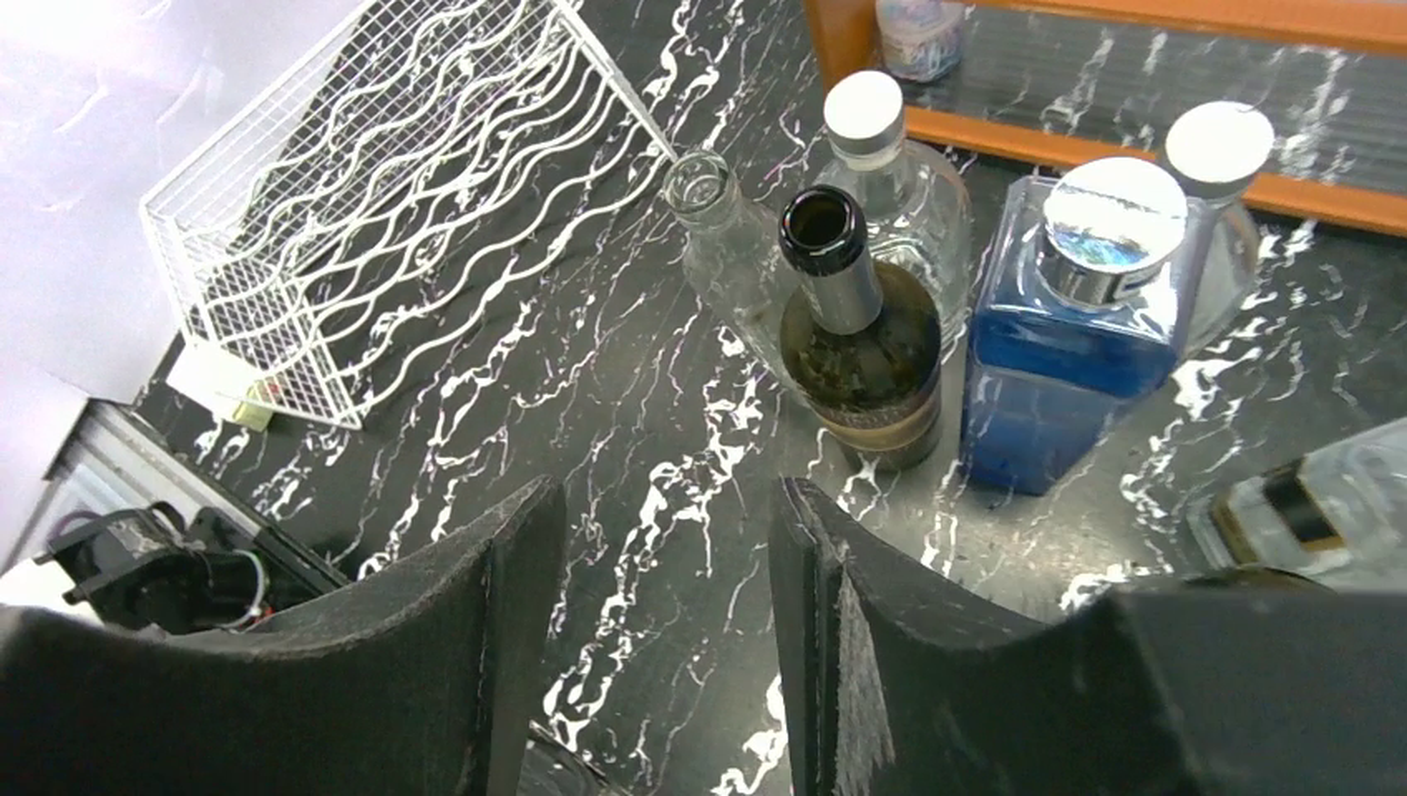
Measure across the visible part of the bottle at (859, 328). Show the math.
Actual size ~ 6.9 cm
Edges: (782, 328), (939, 328)
Apparent size = 939 - 782 = 157 px
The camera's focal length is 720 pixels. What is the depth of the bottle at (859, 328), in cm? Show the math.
Distance = focal length * actual size / apparent size = 720 * 6.9 / 157 = 31.6 cm
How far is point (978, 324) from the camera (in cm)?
23.6
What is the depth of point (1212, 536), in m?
0.40
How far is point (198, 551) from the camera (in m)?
0.55
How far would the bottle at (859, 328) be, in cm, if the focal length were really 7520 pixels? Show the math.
Distance = focal length * actual size / apparent size = 7520 * 6.9 / 157 = 330.5 cm
